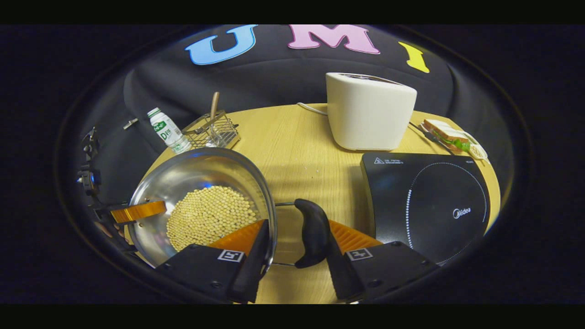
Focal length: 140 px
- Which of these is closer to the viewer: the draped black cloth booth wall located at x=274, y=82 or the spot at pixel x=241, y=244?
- The spot at pixel x=241, y=244.
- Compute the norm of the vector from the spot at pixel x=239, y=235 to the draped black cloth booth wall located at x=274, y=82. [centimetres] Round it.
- 64 cm.
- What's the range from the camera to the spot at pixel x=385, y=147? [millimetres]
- 202 mm.
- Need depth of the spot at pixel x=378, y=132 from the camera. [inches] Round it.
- 7 in.
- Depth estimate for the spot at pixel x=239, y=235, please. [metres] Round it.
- 0.10 m.
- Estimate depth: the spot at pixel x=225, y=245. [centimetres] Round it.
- 8 cm.
